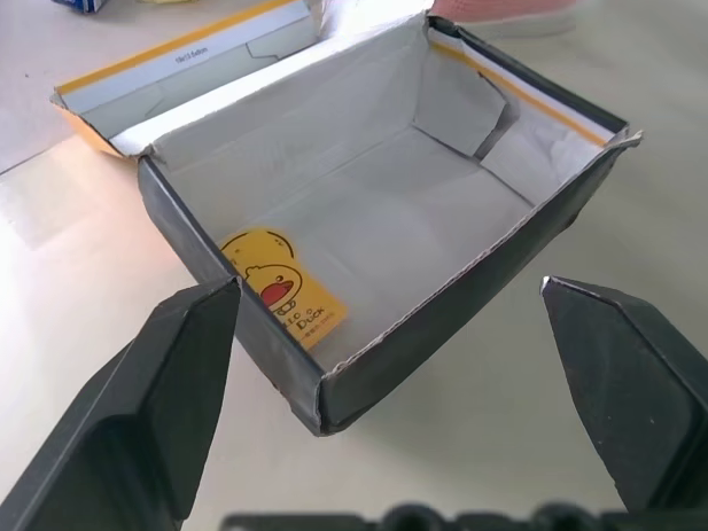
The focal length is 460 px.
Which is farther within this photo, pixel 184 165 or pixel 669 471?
pixel 184 165

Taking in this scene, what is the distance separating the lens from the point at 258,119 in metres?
0.215

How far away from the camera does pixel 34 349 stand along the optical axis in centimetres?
19.8

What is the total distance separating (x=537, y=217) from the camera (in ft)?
0.570

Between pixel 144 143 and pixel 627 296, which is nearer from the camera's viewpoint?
pixel 627 296

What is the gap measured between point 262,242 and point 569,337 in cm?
16.9

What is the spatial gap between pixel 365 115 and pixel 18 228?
197mm

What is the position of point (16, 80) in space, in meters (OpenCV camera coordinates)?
(-0.225, -0.124, 0.301)

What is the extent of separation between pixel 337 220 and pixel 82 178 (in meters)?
0.149

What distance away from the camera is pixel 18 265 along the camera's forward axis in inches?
8.78

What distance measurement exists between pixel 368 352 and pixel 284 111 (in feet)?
0.466

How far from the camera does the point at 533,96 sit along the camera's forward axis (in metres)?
0.225

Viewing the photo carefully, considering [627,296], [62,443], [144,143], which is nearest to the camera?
[62,443]

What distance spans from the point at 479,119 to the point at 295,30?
0.437ft

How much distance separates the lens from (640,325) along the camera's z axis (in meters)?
0.072

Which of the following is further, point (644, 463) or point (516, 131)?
point (516, 131)

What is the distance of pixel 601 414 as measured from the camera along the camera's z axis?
0.079 metres

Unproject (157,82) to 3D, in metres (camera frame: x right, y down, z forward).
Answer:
(-0.109, -0.102, 0.251)

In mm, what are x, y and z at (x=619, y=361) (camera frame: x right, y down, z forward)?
(44, 16, 75)

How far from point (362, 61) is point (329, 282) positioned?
12.0 cm

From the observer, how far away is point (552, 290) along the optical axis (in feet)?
0.326

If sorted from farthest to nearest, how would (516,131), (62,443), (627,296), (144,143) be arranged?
(516,131) → (144,143) → (627,296) → (62,443)

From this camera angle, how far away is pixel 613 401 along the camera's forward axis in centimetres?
7.6
